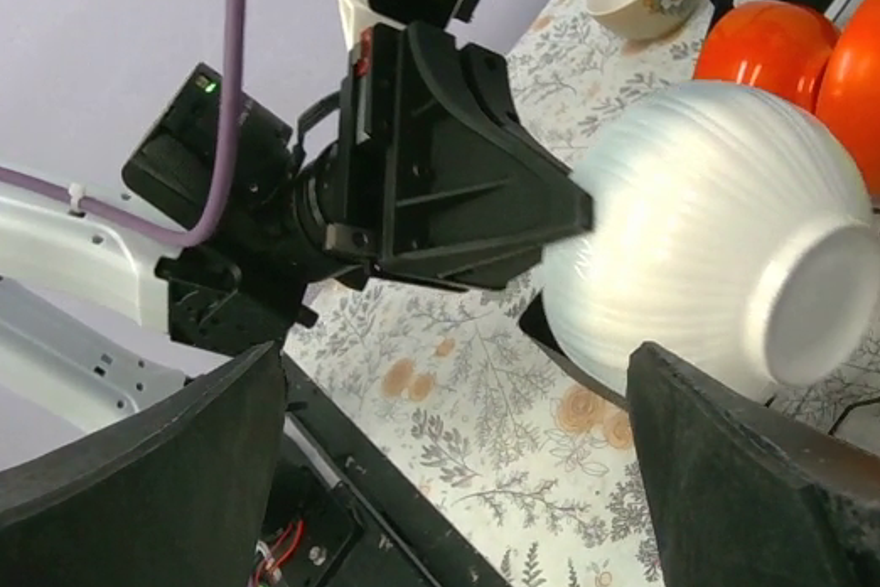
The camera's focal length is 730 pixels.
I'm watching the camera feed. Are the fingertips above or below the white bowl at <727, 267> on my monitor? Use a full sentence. The fingertips appear below the white bowl at <727, 267> in the picture.
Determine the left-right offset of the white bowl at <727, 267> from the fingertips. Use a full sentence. The lateral offset of the white bowl at <727, 267> from the gripper fingertips is 0.077 meters right.
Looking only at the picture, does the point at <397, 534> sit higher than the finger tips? No.
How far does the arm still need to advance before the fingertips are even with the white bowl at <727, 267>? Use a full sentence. The remaining forward travel before the fingers are even with the white bowl at <727, 267> is 0.050 meters.
